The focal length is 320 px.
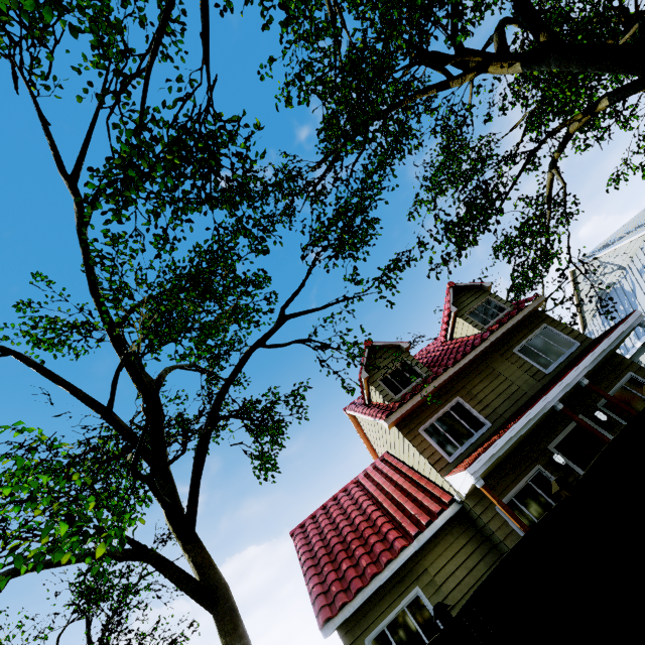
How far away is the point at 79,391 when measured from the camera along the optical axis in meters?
10.1

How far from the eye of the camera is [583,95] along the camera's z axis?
10688 mm

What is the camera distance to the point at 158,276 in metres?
13.2

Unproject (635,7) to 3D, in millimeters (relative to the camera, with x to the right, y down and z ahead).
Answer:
(15040, -15137, 15500)

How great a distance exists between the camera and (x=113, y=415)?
1018 centimetres

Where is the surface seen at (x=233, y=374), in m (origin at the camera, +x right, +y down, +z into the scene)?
(-2.72, 1.59, 9.85)

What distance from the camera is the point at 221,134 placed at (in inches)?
326

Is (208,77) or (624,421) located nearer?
(208,77)

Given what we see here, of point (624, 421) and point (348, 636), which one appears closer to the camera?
point (348, 636)

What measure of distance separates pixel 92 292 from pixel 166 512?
22.8 ft

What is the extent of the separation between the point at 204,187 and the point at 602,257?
26.8 m

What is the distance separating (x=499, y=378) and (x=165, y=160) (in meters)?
12.2

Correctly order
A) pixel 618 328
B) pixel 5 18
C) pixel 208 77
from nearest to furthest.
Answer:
pixel 208 77 → pixel 5 18 → pixel 618 328

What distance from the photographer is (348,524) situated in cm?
1170

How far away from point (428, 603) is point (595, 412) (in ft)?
25.2

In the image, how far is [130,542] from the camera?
26.0 feet

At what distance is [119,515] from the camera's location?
4672mm

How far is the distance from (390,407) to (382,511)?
142 inches

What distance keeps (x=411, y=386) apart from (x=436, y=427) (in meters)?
1.74

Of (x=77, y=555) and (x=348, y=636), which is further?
(x=348, y=636)

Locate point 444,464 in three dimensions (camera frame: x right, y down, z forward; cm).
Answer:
(394, 455, 1037)

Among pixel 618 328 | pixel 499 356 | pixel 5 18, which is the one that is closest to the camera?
pixel 5 18

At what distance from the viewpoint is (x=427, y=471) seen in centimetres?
1106
